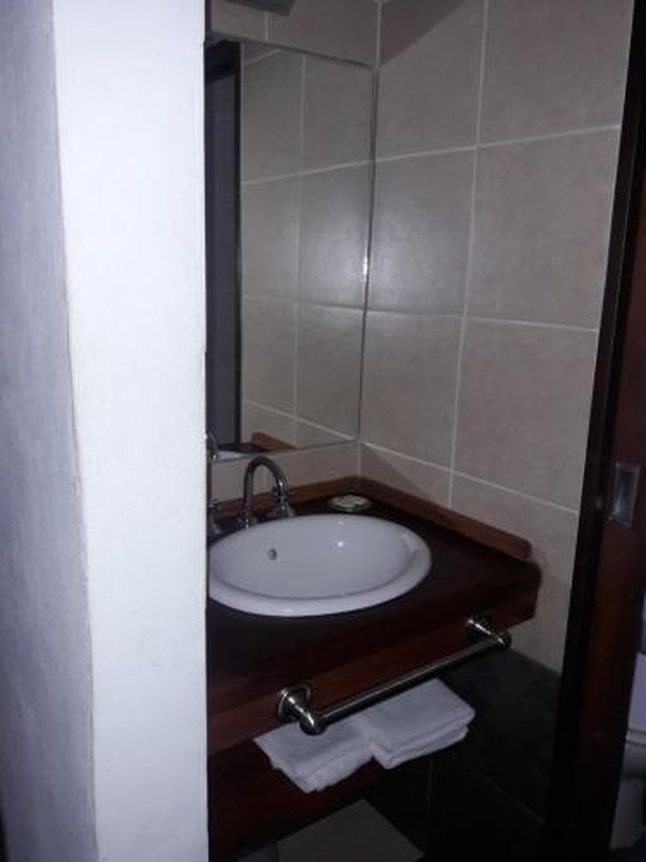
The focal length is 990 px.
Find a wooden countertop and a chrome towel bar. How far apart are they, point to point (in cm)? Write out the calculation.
Wooden countertop: at (359, 631), depth ≈ 141.9 cm
Chrome towel bar: at (366, 699), depth ≈ 140.8 cm
Gap across the image ≈ 9.4 cm
Depth gap = 141.9 - 140.8 = 1.1 cm
Distance = sqrt(gap across the image^2 + depth gap^2) = sqrt(9.4^2 + 1.1^2) = 9.5 cm
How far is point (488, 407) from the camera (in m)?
1.656
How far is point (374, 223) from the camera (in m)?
1.859
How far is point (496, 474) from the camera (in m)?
1.658
